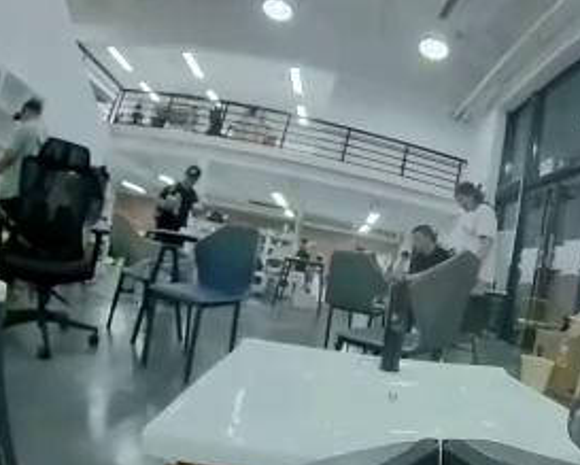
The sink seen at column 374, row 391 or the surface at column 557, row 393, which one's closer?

the sink seen at column 374, row 391

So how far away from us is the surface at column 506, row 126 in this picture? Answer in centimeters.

537.2cm

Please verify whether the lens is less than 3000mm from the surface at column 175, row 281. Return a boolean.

true

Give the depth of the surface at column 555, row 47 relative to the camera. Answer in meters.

3.531m

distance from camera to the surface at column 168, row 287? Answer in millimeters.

1872mm

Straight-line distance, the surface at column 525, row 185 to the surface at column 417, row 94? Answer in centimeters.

349.0cm

